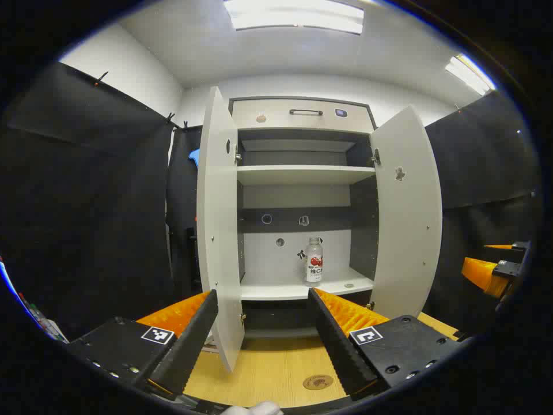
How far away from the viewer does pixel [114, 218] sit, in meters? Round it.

0.62

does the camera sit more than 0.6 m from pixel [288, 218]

Yes.

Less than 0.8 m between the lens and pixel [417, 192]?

Yes.

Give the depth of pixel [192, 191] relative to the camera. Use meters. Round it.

1.06

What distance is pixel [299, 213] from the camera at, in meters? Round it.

0.78

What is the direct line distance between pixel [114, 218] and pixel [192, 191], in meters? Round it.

0.53

